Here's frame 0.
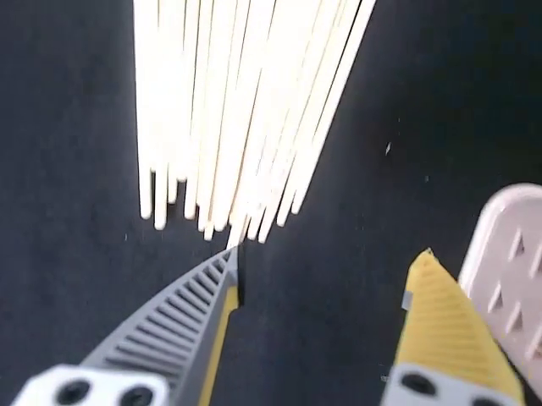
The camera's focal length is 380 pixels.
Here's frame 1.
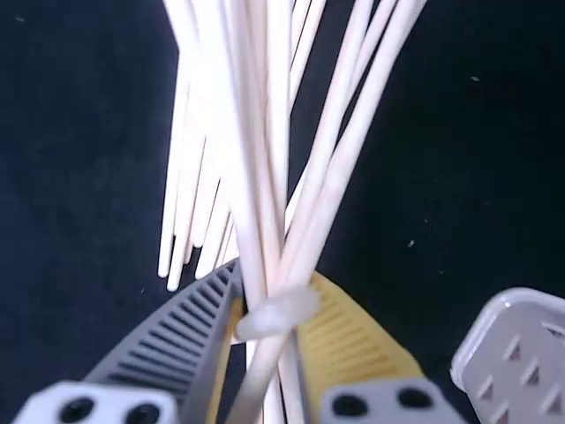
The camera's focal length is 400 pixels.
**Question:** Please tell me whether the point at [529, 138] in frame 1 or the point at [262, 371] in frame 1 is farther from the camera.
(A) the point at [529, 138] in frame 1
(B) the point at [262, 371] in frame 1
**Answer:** A

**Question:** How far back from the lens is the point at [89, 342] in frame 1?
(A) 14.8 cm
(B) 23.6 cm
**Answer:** B

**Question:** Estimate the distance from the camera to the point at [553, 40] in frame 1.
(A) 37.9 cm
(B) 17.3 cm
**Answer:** B

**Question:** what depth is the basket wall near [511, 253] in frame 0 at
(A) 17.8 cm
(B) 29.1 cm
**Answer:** A

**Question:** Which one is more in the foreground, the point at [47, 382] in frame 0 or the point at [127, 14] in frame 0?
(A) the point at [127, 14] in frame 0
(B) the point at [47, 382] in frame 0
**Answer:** B

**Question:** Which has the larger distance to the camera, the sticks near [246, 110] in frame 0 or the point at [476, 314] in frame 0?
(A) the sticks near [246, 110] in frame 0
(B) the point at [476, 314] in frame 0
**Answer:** A

